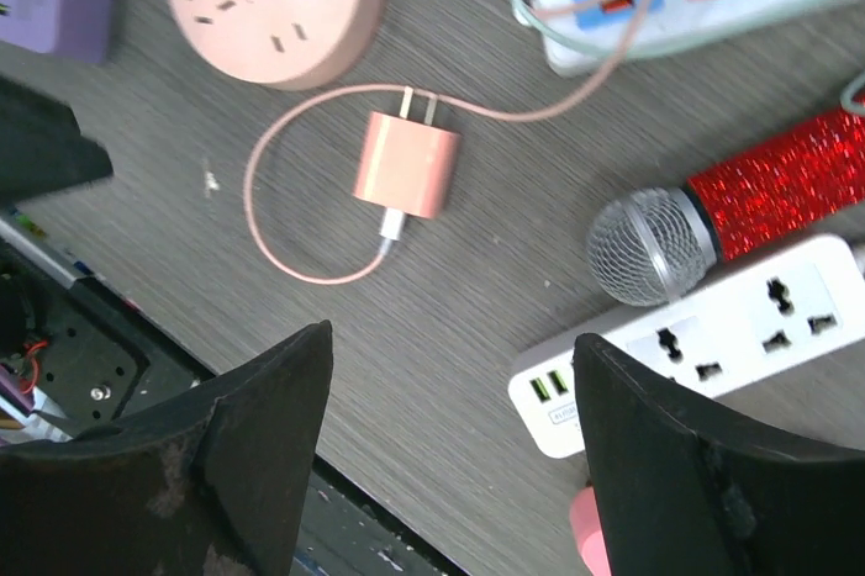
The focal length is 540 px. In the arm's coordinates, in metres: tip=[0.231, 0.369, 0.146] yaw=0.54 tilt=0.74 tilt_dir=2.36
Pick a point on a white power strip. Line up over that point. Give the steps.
White power strip: pixel (701, 342)
Going straight down, the gripper lands at: (513, 270)
Error right in the picture ≈ 0.089 m
Error up in the picture ≈ -0.025 m
Picture right, in the arm's axes = (cos(yaw), sin(yaw)) = (cos(0.54), sin(0.54)) = (0.858, 0.514)
Picture up, in the arm's axes = (-sin(yaw), cos(yaw)) = (-0.514, 0.858)
Move = error right × picture right + error up × picture up = 0.089 × (0.858, 0.514) + (-0.025) × (-0.514, 0.858) = (0.089, 0.024) m
Goal = tip + move = (0.231, 0.369) + (0.089, 0.024) = (0.320, 0.393) m
Distance to move = √(0.089² + 0.024²) = 0.092 m
Lined up before moving (within 0.02 m)? 0.092 ≥ 0.02, so no
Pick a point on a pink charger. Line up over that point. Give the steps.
Pink charger: pixel (405, 164)
Going straight down, the gripper lands at: (513, 270)
Error right in the picture ≈ -0.048 m
Error up in the picture ≈ 0.053 m
Picture right, in the arm's axes = (cos(yaw), sin(yaw)) = (cos(0.54), sin(0.54)) = (0.858, 0.514)
Picture up, in the arm's axes = (-sin(yaw), cos(yaw)) = (-0.514, 0.858)
Move = error right × picture right + error up × picture up = -0.048 × (0.858, 0.514) + 0.053 × (-0.514, 0.858) = (-0.068, 0.021) m
Goal = tip + move = (0.231, 0.369) + (-0.068, 0.021) = (0.163, 0.390) m
Distance to move = √((-0.068)² + 0.021²) = 0.071 m
Lined up before moving (within 0.02 m)? 0.071 ≥ 0.02, so no
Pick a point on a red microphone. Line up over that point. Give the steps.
Red microphone: pixel (824, 157)
Going straight down, the gripper lands at: (513, 270)
Error right in the picture ≈ 0.126 m
Error up in the picture ≈ 0.055 m
Picture right, in the arm's axes = (cos(yaw), sin(yaw)) = (cos(0.54), sin(0.54)) = (0.858, 0.514)
Picture up, in the arm's axes = (-sin(yaw), cos(yaw)) = (-0.514, 0.858)
Move = error right × picture right + error up × picture up = 0.126 × (0.858, 0.514) + 0.055 × (-0.514, 0.858) = (0.080, 0.112) m
Goal = tip + move = (0.231, 0.369) + (0.080, 0.112) = (0.311, 0.481) m
Distance to move = √(0.080² + 0.112²) = 0.138 m
Lined up before moving (within 0.02 m)? 0.138 ≥ 0.02, so no
